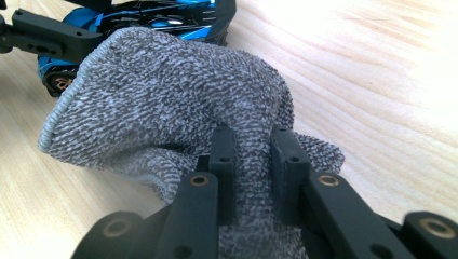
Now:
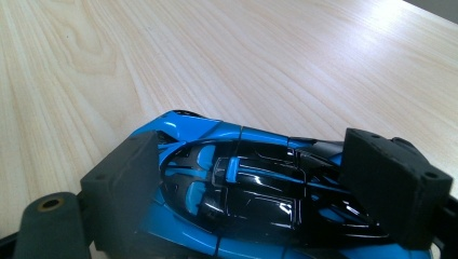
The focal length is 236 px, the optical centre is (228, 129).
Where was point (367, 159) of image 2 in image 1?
on the gripper
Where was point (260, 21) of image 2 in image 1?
out of view
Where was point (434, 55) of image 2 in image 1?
out of view
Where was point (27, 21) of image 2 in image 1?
out of view
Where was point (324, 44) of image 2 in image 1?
out of view
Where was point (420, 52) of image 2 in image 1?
out of view
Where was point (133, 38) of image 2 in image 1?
out of view
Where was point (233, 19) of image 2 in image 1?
out of view
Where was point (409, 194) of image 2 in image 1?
on the gripper
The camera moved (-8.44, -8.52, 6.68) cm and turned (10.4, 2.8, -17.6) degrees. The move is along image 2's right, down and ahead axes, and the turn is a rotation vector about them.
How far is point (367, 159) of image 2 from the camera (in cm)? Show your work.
Match in image 1: it moves with the camera, so can't triangulate
Depth: about 7.6 cm
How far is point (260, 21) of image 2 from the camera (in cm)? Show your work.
Match in image 1: out of view, so can't triangulate
Depth: about 23.7 cm
